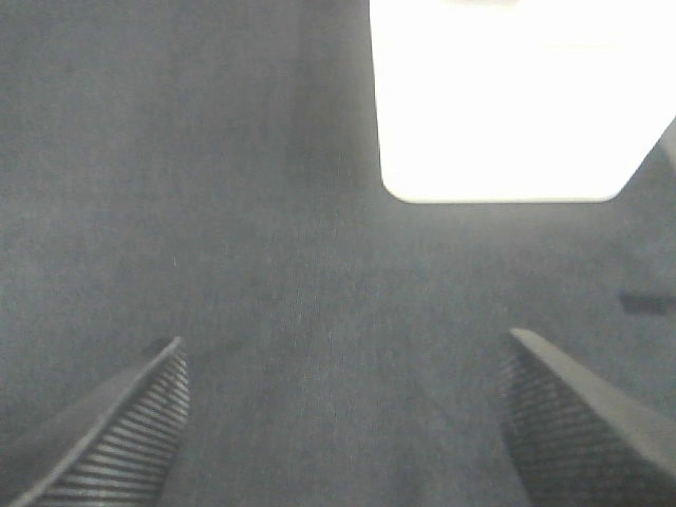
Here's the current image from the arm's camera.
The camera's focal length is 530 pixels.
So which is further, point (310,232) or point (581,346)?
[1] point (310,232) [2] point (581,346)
[1] point (310,232)
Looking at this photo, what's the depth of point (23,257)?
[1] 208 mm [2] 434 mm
[2] 434 mm
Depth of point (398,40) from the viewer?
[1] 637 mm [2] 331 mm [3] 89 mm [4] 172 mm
[2] 331 mm
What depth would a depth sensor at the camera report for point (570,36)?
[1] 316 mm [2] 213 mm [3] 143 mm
[1] 316 mm
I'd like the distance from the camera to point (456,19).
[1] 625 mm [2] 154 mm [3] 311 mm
[3] 311 mm
